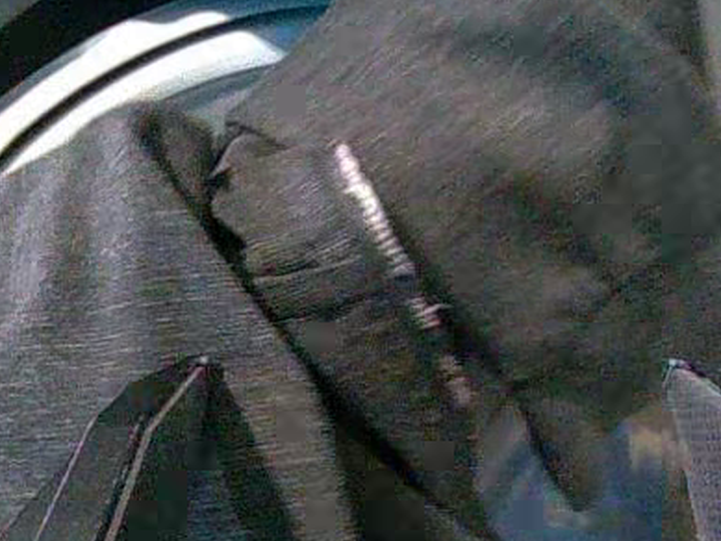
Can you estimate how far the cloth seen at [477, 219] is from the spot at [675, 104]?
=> Roughly 0.055 m
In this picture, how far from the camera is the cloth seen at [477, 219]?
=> Roughly 0.130 m
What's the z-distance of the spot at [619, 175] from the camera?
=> Roughly 0.147 m
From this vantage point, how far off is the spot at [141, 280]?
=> Roughly 0.117 m
